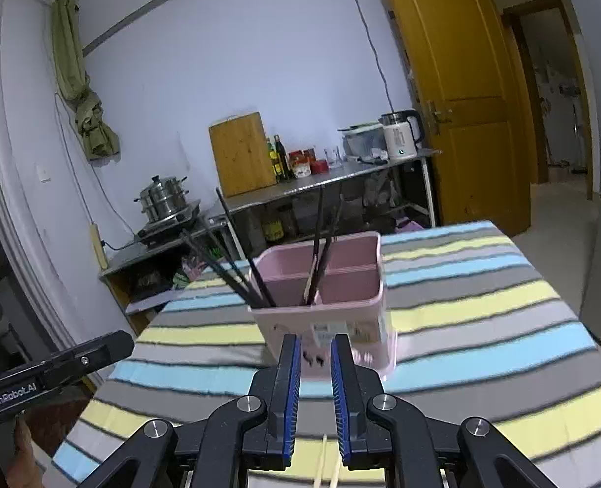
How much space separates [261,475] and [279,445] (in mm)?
245

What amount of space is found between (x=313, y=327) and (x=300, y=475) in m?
0.154

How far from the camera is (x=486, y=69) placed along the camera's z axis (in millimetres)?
1360

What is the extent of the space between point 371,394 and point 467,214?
186.2cm

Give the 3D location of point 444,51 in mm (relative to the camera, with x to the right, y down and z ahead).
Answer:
(784, -1100, 1307)

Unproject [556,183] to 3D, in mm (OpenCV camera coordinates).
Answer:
(2812, -753, 2428)

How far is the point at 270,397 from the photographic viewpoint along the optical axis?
83 millimetres

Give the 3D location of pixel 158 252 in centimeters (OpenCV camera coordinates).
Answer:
(-67.2, 3.1, 132.1)

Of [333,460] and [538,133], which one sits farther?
[538,133]

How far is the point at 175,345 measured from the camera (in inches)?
19.05

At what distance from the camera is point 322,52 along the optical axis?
5.137 feet

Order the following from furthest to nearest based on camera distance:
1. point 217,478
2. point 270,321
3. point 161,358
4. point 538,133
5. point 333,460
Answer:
1. point 538,133
2. point 161,358
3. point 270,321
4. point 333,460
5. point 217,478

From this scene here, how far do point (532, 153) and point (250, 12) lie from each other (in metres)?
2.938

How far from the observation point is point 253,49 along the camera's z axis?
1.518m

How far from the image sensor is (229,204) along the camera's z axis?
150.9cm

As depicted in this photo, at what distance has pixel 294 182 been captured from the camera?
1.570 meters

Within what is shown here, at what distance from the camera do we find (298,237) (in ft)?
5.760

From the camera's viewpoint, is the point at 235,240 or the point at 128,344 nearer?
the point at 128,344

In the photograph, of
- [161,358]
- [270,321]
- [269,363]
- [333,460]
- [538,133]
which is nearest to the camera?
[333,460]

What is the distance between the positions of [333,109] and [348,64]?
1.028 feet

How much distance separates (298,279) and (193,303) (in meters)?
0.368

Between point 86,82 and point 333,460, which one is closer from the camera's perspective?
point 333,460

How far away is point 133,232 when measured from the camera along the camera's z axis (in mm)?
1726
